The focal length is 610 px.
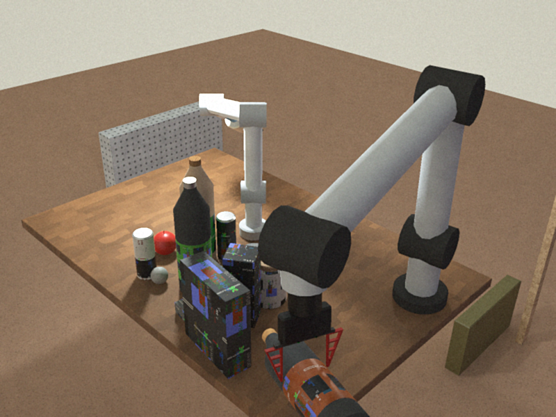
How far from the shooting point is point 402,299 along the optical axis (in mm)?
1520

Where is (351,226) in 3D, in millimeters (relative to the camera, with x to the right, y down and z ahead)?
(121, 30, 1015)

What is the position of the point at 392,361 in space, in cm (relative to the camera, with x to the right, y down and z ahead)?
(25.6, 34.1, 137.6)

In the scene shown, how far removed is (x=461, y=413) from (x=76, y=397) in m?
1.534

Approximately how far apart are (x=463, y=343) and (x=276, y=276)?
4.407ft

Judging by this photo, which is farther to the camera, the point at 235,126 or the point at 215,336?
the point at 235,126

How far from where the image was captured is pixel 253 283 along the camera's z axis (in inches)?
54.91

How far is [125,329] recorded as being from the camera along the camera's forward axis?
9.243 feet

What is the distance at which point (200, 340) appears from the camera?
4.530 ft

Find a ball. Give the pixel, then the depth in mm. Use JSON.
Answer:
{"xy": [159, 275], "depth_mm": 1578}

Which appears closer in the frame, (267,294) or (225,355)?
(225,355)

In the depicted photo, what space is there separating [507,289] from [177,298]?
5.542ft

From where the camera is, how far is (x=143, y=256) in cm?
157.5

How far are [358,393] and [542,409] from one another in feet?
4.945

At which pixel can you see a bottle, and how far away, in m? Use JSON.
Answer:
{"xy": [310, 382], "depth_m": 1.028}

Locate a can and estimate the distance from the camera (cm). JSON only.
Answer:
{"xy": [225, 232], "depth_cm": 164.4}

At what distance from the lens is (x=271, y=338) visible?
118.0cm

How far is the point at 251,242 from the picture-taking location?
70.19 inches

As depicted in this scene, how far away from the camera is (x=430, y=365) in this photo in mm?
2645

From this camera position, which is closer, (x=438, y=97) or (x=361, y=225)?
(x=438, y=97)
